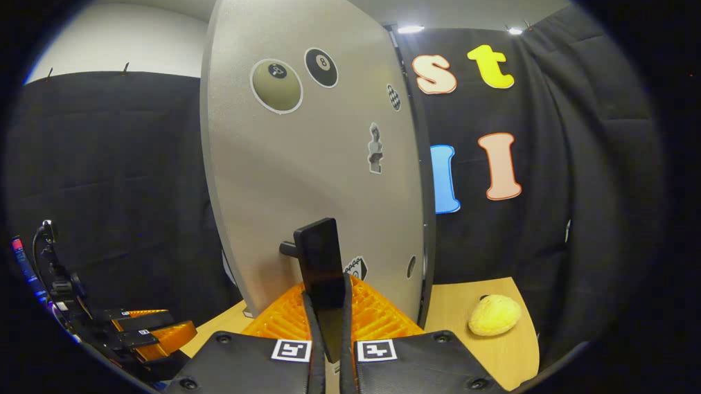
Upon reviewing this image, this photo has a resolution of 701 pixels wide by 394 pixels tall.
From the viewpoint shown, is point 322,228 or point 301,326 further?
point 322,228

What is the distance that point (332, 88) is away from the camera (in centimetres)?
18.1

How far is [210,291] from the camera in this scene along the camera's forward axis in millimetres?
1051

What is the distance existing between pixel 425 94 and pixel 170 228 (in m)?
1.484

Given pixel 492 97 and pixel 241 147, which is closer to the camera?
pixel 241 147

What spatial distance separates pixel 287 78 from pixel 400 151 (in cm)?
21.1

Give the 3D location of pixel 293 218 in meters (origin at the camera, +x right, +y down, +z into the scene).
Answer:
(-0.037, 0.016, 0.142)

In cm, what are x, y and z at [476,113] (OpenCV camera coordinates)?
(51.5, -37.0, 72.7)

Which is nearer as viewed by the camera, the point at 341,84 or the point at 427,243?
the point at 341,84

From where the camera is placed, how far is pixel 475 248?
2.661ft

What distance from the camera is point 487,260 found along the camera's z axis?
80.0 centimetres

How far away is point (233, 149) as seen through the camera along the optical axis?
105 millimetres

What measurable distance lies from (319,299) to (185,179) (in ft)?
3.798

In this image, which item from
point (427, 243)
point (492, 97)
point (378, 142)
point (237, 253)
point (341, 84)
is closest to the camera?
point (237, 253)

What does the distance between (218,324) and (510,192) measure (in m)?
1.331

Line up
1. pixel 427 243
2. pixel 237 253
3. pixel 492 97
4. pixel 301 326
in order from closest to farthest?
pixel 301 326, pixel 237 253, pixel 427 243, pixel 492 97

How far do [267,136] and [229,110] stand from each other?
0.102ft

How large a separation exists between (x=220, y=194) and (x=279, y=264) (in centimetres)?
6.1

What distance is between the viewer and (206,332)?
1.930ft

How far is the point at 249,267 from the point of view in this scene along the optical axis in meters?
0.109

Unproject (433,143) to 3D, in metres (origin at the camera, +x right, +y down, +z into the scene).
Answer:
(0.323, -0.228, 0.791)

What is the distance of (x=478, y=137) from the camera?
2.438 ft

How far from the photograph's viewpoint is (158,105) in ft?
2.645
